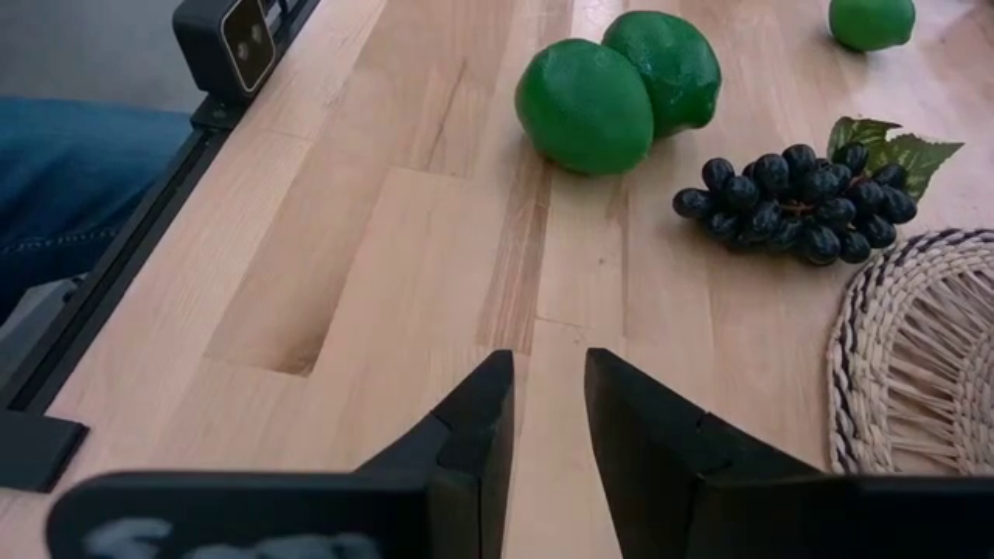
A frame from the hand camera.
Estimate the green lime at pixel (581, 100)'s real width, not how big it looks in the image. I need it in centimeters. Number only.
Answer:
7.9
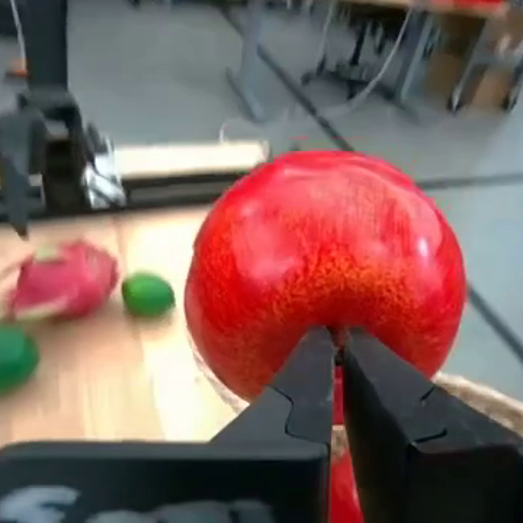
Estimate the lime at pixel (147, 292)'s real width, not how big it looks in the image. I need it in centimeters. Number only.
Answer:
6.0
